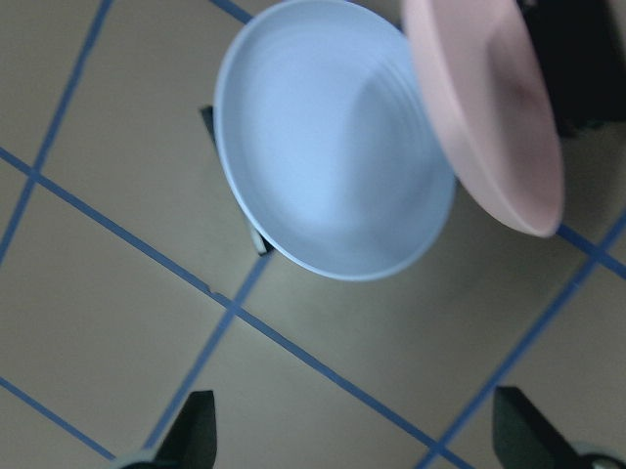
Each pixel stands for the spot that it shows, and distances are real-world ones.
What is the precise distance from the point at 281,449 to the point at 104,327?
0.226 metres

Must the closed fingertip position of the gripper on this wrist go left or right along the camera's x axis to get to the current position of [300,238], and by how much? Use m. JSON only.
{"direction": "left", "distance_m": 0.025}

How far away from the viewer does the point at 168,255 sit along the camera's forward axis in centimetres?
44.9

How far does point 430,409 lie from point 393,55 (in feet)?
1.081

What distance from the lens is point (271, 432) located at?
18.68 inches

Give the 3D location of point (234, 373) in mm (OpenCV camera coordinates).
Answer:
(-84, 141, 466)

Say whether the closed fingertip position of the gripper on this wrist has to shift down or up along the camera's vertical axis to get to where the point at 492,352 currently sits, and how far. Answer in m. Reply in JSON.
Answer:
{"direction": "down", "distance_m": 0.051}

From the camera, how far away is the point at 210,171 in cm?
42.6

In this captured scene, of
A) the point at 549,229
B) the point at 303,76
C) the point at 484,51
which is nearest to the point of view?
the point at 549,229

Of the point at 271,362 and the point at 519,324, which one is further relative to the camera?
the point at 271,362

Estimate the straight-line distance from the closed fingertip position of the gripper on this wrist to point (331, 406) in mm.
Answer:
321

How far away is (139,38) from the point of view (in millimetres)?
409

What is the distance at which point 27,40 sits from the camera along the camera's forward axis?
0.423 m

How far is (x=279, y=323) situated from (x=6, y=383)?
327 millimetres

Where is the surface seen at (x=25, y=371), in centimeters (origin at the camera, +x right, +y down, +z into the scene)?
(-32.1, 15.0, 50.1)

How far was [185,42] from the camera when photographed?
40.4 centimetres

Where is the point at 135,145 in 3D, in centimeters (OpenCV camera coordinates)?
(-17.1, -8.7, 43.0)

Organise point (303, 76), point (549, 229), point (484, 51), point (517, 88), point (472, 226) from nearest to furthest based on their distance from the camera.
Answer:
1. point (549, 229)
2. point (484, 51)
3. point (517, 88)
4. point (303, 76)
5. point (472, 226)

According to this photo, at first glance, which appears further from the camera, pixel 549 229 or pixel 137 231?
pixel 137 231

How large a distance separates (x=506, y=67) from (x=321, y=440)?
1.259ft

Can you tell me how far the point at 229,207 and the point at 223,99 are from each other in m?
0.124

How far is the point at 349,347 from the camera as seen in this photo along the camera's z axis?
44.4cm

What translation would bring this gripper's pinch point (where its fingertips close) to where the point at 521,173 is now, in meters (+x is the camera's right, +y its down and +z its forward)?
(0.124, -0.099, 0.140)

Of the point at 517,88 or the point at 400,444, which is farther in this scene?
the point at 400,444

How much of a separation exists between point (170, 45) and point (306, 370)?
333 mm

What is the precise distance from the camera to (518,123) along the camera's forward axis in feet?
1.040

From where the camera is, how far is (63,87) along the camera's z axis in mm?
428
